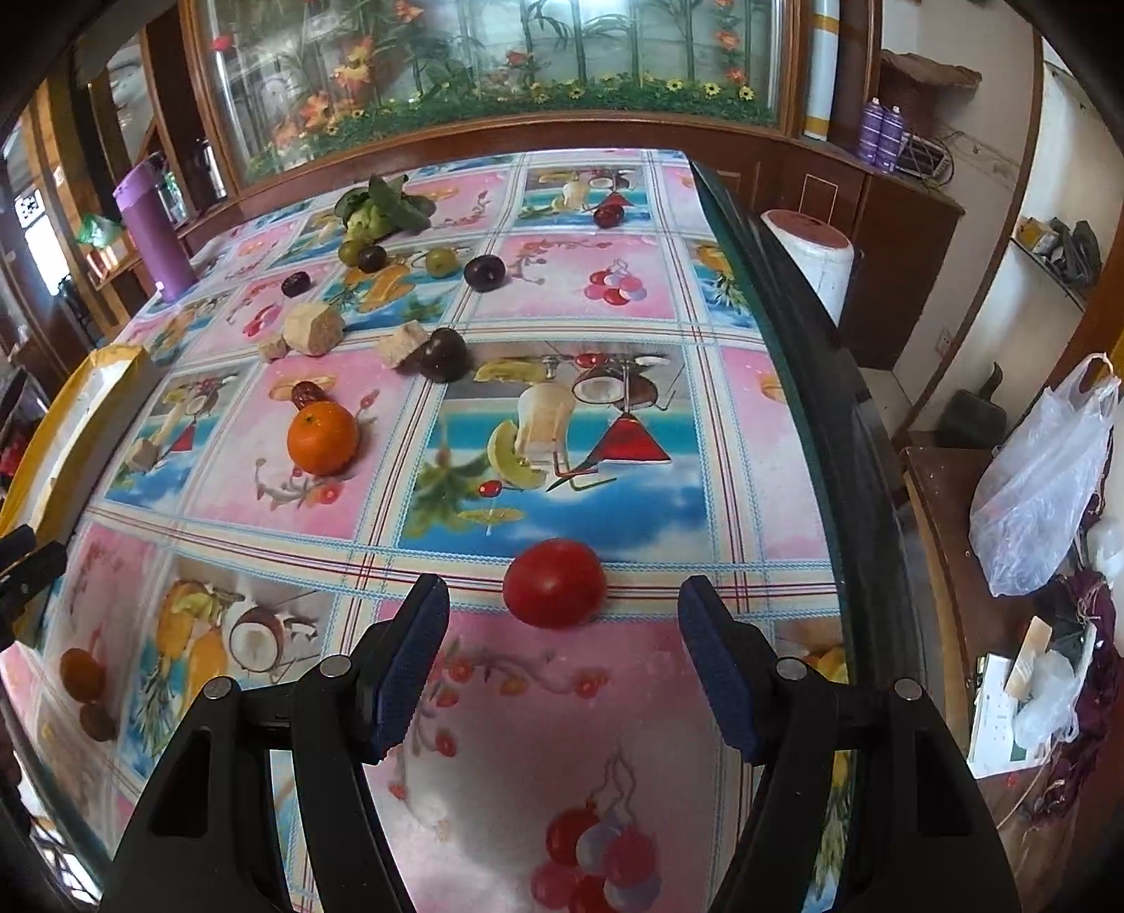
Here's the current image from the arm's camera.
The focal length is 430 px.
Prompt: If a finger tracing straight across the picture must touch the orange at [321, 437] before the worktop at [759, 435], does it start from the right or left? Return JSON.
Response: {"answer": "left"}

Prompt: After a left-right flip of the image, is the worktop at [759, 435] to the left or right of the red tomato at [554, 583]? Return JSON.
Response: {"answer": "left"}

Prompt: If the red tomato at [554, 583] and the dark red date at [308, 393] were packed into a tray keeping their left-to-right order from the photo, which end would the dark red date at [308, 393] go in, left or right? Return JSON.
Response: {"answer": "left"}

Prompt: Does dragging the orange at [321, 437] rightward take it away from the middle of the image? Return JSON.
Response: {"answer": "no"}

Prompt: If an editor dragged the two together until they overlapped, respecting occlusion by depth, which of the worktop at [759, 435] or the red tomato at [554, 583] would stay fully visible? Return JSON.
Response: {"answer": "the red tomato"}

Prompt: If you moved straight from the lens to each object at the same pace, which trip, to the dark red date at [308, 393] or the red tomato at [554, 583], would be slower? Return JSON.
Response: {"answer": "the dark red date"}

